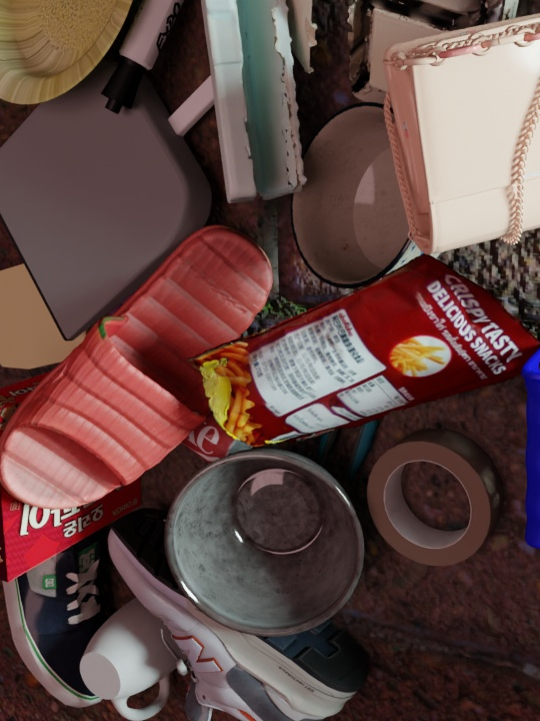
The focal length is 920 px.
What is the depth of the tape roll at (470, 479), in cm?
65.7
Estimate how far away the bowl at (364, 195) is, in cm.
59.3
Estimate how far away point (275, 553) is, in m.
0.656
